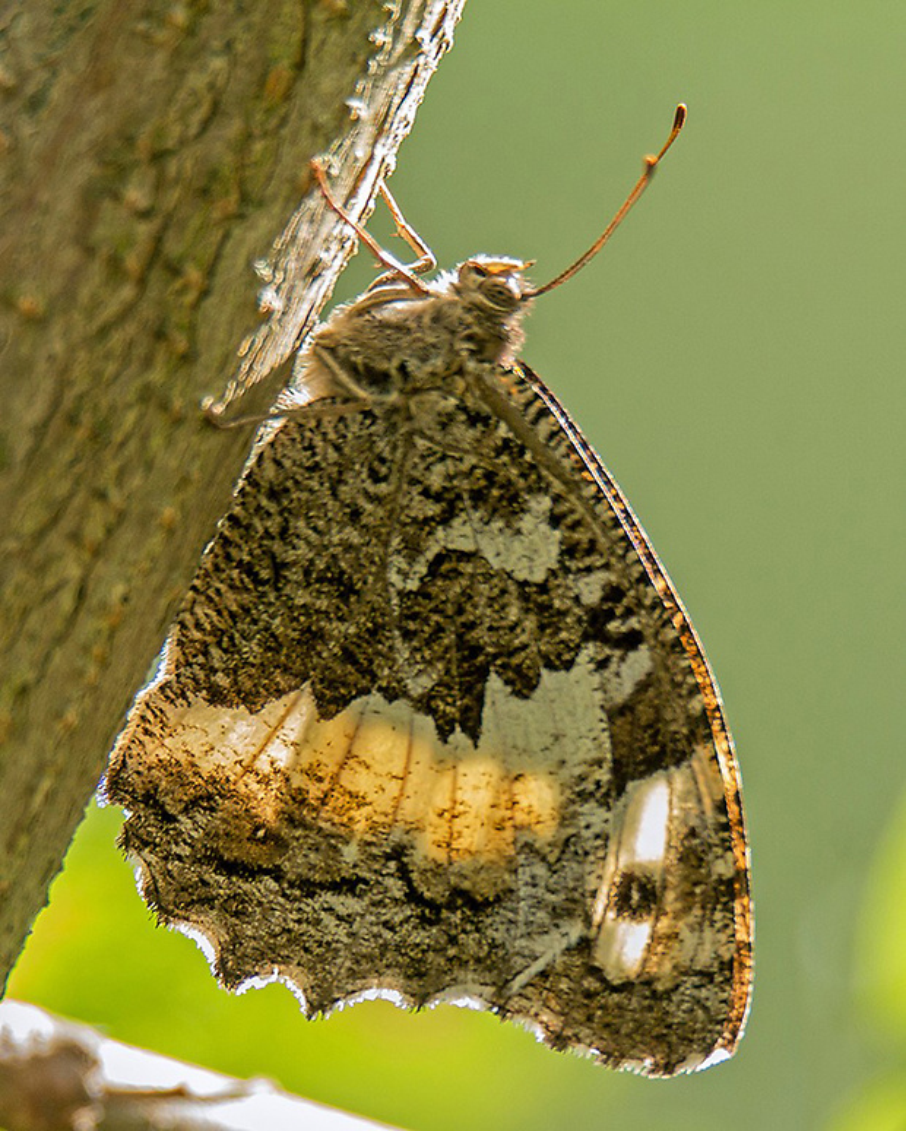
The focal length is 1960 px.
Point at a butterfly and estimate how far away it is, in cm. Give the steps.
Pixel: (449, 706)
Edge pixels: (317, 173), (551, 1042)
Apparent size = sqrt((551 - 317)^2 + (1042 - 173)^2) = 900 px
Real size ≈ 3.9 cm
Distance from the camera = focal length * real size / apparent size = 1960 * 3.9 / 900 = 8.5 cm
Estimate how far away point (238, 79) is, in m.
0.066
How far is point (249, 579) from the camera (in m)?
0.082
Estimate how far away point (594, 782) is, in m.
0.087
